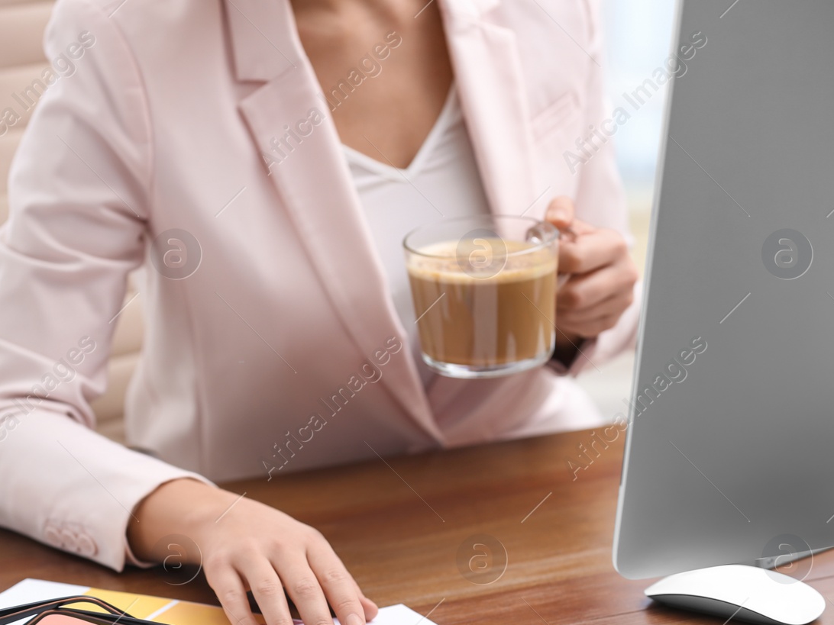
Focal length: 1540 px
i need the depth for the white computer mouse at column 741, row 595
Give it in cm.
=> About 87.2 centimeters.
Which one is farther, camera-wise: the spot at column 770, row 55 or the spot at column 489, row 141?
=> The spot at column 489, row 141.
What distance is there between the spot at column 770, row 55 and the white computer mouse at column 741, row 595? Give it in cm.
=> About 30.9 centimeters.
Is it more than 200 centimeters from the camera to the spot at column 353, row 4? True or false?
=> False.
